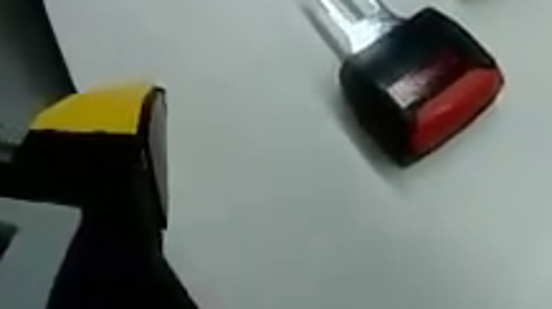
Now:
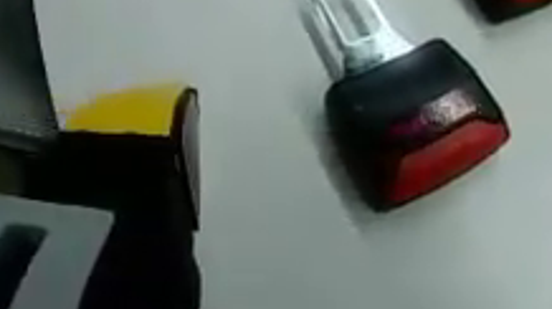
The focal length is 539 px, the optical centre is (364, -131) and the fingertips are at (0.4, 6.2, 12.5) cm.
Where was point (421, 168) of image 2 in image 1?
[435, 118]
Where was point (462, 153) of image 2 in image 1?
[468, 100]
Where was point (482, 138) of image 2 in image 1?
[483, 84]
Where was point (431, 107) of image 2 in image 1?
[435, 65]
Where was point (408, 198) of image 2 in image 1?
[428, 149]
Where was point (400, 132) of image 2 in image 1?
[411, 89]
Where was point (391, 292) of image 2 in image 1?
[415, 244]
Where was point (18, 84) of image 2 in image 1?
[38, 100]
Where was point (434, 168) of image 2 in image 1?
[446, 117]
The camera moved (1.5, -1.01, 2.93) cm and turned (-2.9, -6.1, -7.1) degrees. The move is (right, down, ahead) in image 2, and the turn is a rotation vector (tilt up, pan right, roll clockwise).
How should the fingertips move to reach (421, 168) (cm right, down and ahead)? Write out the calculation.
In image 1: (435, 118)
Lens distortion: too large to triangulate
Depth ≈ 14.8 cm
Right of the camera ≈ 1.8 cm
Down from the camera ≈ 9.3 cm
Offset = (right, down, depth) − fingertips = (1.8, 9.3, 14.8) − (0.4, 6.2, 12.5) = (1.4, 3.1, 2.3) cm
Between the fingers? no
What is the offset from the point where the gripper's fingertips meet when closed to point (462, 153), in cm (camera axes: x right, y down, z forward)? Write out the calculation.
In image 1: (468, 100)
Lens distortion: too large to triangulate
Depth ≈ 15.3 cm
Right of the camera ≈ 3.1 cm
Down from the camera ≈ 9.1 cm
Offset = (right, down, depth) − fingertips = (3.1, 9.1, 15.3) − (0.4, 6.2, 12.5) = (2.7, 2.9, 2.8) cm
Between the fingers? no
